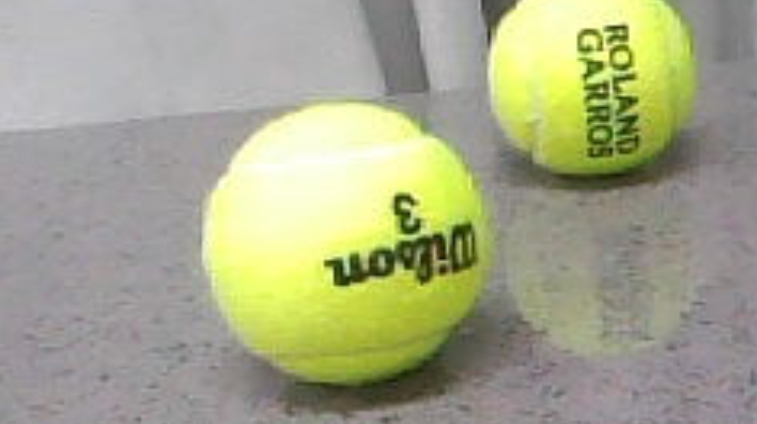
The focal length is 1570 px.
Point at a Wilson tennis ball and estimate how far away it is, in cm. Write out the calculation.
Pixel: (348, 239)
Opposite edges: (227, 166), (460, 321)
Apparent span = √((460 − 227)² + (321 − 166)²) = 280 px
Actual span ≈ 6.5 cm
Distance from the camera = focal length × actual span / apparent span = 1570 × 6.5 / 280 = 36.4 cm
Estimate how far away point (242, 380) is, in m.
0.396
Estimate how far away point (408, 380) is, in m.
0.388
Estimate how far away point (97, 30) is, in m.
0.640
